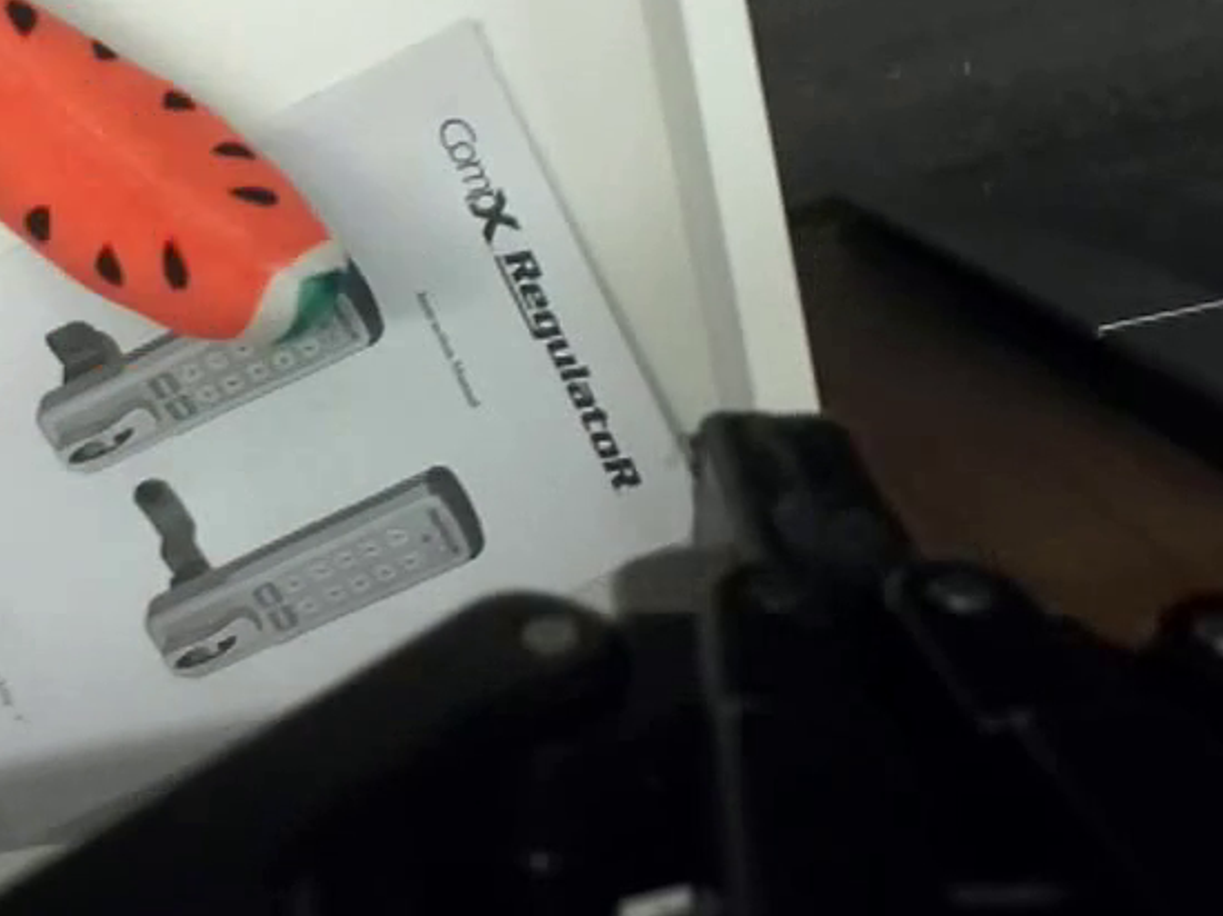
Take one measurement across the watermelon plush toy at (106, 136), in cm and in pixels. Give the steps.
Actual size ≈ 5.0 cm
Endpoints: (29, 239), (153, 74)
Size in the image = √((153 - 29)² + (239 - 74)²) = 206 px
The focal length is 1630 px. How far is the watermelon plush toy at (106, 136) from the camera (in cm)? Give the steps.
Distance from the camera = focal length × actual size / size in the image = 1630 × 5.0 / 206 = 39.6 cm
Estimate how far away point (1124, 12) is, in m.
1.110
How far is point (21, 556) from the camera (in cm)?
44.9
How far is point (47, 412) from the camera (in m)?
0.442
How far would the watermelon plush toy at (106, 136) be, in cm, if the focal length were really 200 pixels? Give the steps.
Distance from the camera = focal length × actual size / size in the image = 200 × 5.0 / 206 = 4.9 cm
